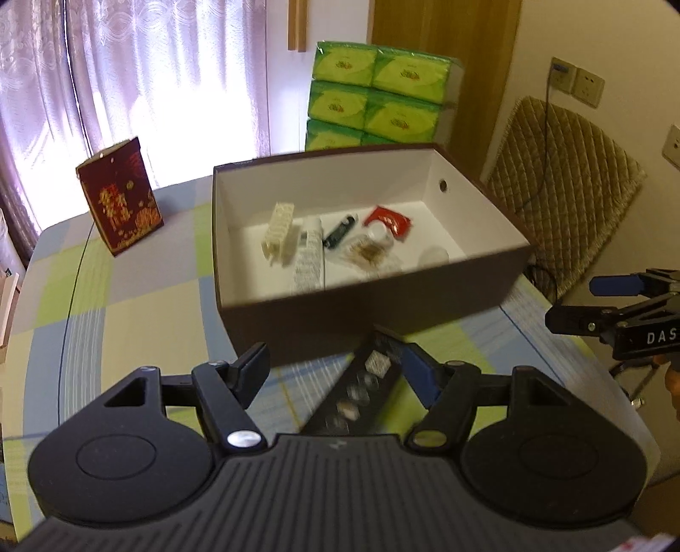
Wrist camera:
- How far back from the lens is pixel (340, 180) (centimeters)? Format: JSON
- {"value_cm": 46}
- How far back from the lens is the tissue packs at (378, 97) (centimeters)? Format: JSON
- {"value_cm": 49}
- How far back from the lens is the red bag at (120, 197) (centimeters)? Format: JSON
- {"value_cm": 37}
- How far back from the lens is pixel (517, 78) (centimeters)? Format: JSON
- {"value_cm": 70}
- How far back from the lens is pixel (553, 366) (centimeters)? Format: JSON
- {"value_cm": 33}
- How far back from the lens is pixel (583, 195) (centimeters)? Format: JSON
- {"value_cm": 61}
